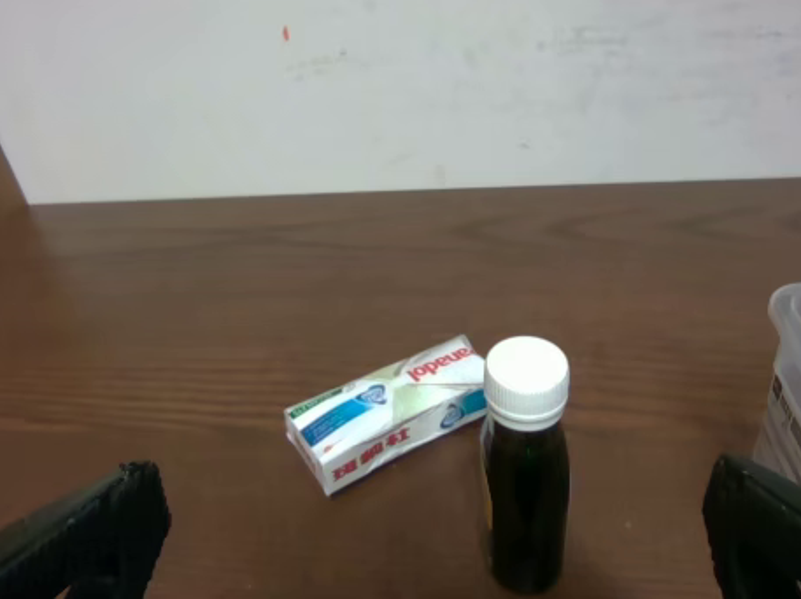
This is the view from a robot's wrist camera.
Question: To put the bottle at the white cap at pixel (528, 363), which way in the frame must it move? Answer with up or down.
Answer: up

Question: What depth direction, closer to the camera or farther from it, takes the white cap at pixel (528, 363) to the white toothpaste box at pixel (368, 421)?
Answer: farther

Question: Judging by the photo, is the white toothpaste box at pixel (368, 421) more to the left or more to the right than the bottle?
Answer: left

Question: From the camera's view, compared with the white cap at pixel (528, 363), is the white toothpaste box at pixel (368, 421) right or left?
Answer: left

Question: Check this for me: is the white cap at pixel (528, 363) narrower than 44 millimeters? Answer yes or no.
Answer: Yes

